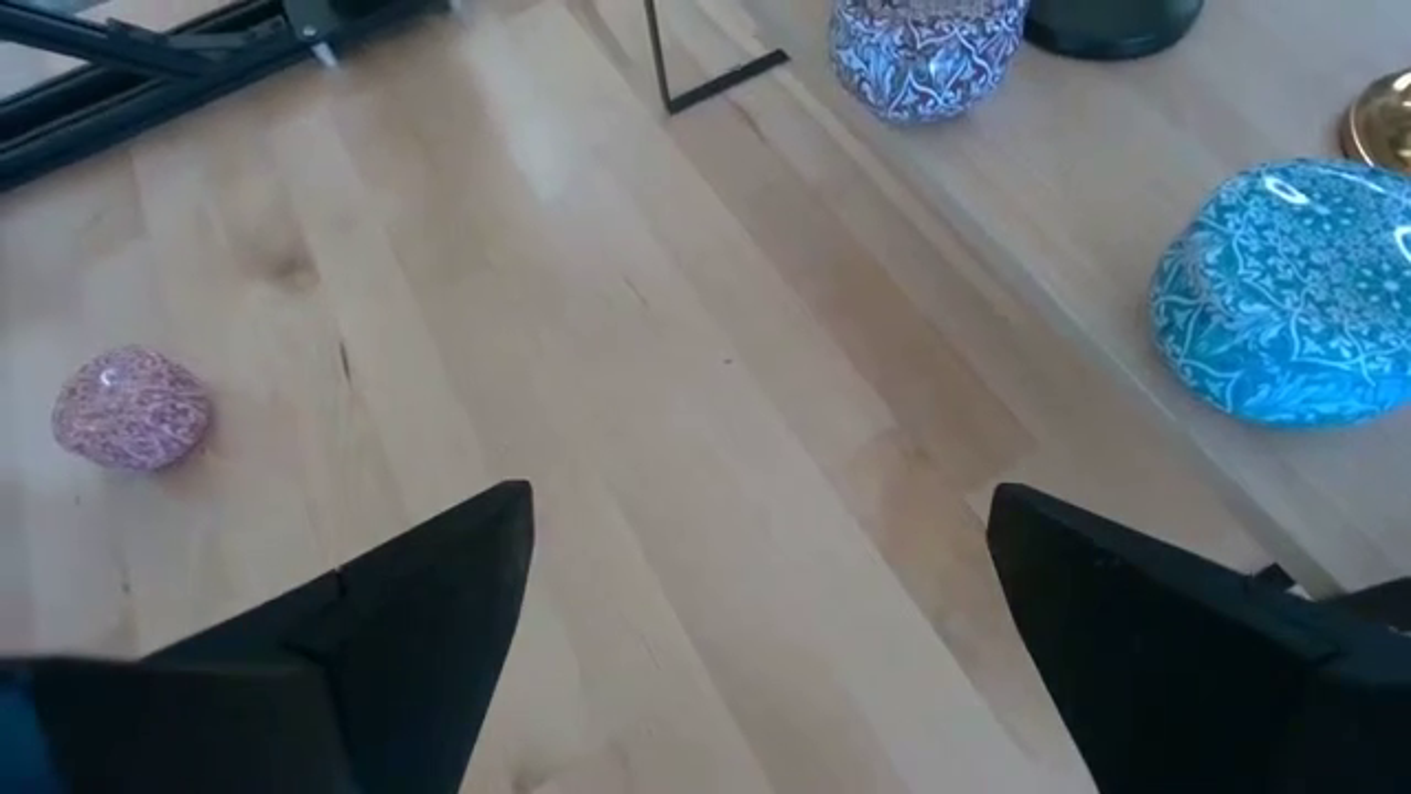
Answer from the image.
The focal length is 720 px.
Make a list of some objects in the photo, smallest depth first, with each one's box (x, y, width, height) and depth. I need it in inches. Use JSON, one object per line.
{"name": "blue white patterned container", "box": [1151, 161, 260, 265], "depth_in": 6.2}
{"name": "purple patterned round object", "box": [829, 0, 201, 124], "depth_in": 8.6}
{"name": "purple patterned round object", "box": [51, 346, 161, 126], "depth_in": 14.3}
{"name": "black metal bracket", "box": [644, 0, 145, 115], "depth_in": 19.0}
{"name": "black metal bracket", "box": [0, 0, 445, 192], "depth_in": 20.7}

